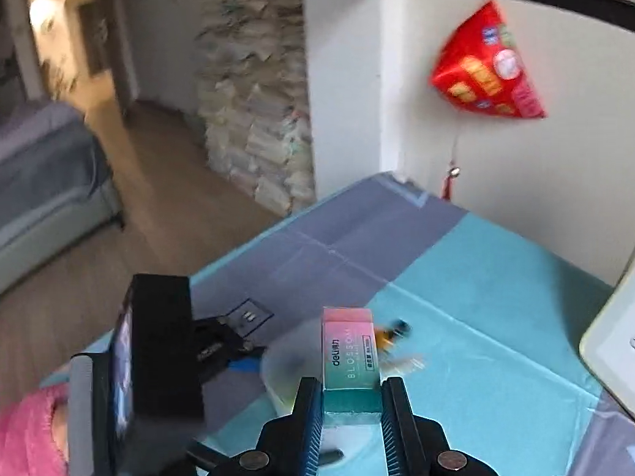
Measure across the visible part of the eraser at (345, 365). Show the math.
Actual size ≈ 1.9 cm
Opposite edges: (323, 366), (378, 364)
Size in the image = √((378 − 323)² + (366 − 364)²) = 55 px
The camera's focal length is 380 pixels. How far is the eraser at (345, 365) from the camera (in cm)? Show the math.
Depth = focal length × actual size ÷ size in the image = 380 × 1.9 ÷ 55 = 13.1 cm
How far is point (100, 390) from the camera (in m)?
0.174
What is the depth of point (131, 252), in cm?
128.1
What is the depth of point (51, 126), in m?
1.236
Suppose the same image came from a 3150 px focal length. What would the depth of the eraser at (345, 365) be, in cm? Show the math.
Depth = focal length × actual size ÷ size in the image = 3150 × 1.9 ÷ 55 = 108.8 cm
